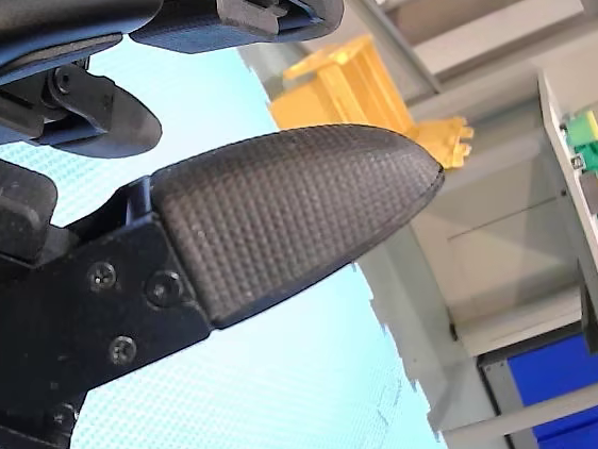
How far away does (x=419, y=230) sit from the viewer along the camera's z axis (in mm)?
2619

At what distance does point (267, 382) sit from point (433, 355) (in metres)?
2.057

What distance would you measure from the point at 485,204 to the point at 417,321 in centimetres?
49.7

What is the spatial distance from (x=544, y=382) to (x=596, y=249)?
1254 mm

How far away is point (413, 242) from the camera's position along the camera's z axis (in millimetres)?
2535

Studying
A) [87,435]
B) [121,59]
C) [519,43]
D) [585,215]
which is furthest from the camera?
[519,43]

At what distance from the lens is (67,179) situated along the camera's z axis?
1.008ft

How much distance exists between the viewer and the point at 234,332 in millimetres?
382

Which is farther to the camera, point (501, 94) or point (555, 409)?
point (501, 94)

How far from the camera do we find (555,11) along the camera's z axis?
2.077m

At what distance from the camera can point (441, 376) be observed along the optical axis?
2.362m

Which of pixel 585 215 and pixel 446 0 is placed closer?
pixel 585 215

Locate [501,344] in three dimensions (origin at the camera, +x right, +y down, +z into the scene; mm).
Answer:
(779, 447, 2610)

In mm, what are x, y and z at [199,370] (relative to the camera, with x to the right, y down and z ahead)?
(-48, 70, 343)

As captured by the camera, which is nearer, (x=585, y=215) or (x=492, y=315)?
(x=585, y=215)

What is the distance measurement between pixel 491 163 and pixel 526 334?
114.5 cm

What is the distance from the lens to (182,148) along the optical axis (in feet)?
1.337

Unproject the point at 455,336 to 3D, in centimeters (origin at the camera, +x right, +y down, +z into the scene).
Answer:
(58.7, 41.0, 259.6)

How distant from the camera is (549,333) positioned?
2549mm

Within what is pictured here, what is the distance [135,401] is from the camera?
0.296m

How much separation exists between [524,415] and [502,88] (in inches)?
41.46

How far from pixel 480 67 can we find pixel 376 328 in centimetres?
188.7

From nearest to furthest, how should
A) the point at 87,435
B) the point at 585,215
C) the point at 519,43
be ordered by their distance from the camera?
the point at 87,435 → the point at 585,215 → the point at 519,43
